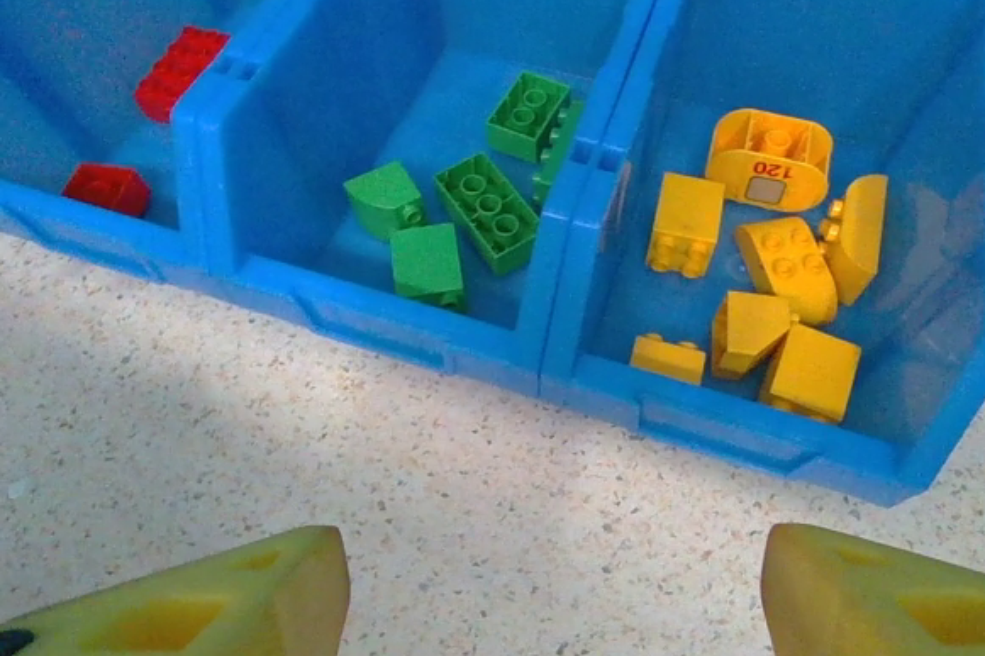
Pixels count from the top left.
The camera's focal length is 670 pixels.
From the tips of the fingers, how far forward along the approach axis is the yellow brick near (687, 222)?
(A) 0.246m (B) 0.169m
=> A
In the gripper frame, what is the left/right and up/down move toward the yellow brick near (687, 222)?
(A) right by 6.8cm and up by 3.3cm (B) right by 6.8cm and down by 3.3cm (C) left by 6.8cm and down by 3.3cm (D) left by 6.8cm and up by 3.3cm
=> B
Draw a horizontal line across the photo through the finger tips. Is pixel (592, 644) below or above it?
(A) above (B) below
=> B
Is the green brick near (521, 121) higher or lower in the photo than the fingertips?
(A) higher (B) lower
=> A
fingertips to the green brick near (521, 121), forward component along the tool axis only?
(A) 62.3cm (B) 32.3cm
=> B
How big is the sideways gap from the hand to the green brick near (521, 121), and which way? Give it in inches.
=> left by 0.7in
